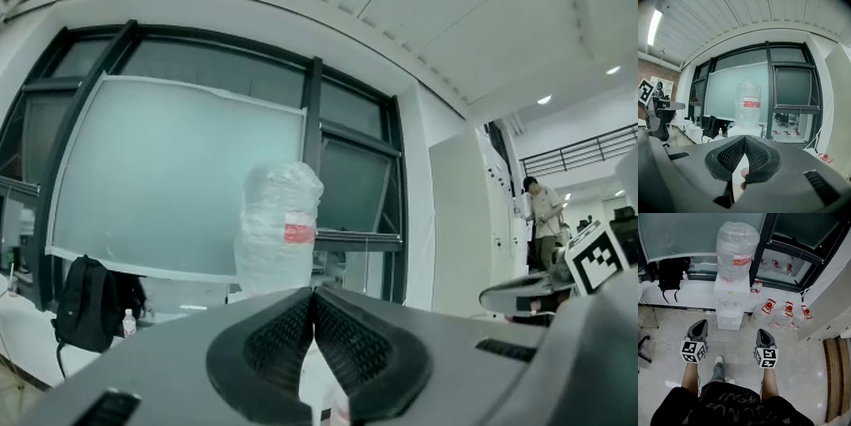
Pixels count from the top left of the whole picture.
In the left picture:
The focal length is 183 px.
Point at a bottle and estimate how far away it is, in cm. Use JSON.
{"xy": [279, 236], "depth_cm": 51.3}
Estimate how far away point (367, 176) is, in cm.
153.9
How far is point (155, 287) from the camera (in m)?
0.84
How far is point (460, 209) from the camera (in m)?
1.03
